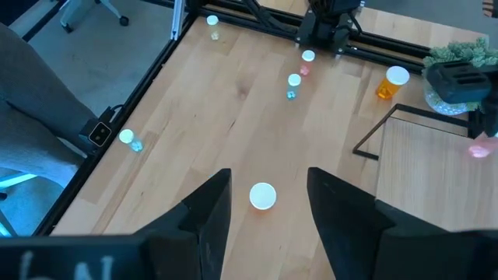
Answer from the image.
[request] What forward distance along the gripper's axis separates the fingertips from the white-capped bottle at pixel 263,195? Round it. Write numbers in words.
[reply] twenty-seven centimetres
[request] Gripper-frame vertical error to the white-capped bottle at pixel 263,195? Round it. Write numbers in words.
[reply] down eighteen centimetres
